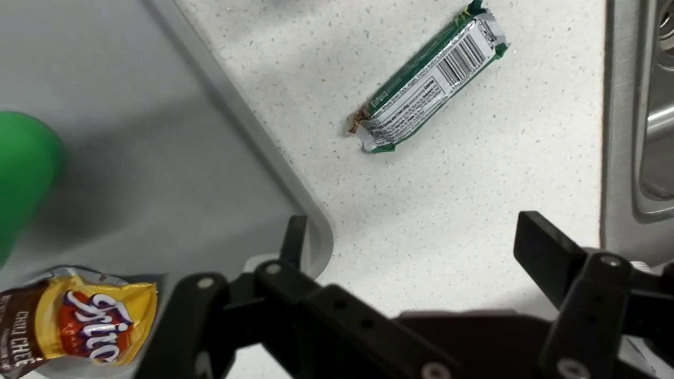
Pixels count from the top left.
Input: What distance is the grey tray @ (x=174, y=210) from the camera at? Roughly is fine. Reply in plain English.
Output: From where the picture was taken, the grey tray @ (x=174, y=210) is about 32 centimetres away.
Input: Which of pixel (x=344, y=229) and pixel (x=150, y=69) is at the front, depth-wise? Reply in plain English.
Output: Of pixel (x=150, y=69) and pixel (x=344, y=229), the one nearer the lens is pixel (x=150, y=69).
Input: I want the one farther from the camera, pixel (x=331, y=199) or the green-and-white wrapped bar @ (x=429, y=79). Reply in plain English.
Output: In terms of distance to the camera, between pixel (x=331, y=199) and the green-and-white wrapped bar @ (x=429, y=79) the larger belongs to pixel (x=331, y=199).
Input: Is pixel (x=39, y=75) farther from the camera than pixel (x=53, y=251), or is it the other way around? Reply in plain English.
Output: In this photo, of pixel (x=39, y=75) and pixel (x=53, y=251), the more distant one is pixel (x=53, y=251).
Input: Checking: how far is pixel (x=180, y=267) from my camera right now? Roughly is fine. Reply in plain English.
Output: Pixel (x=180, y=267) lies at roughly 35 centimetres from the camera.
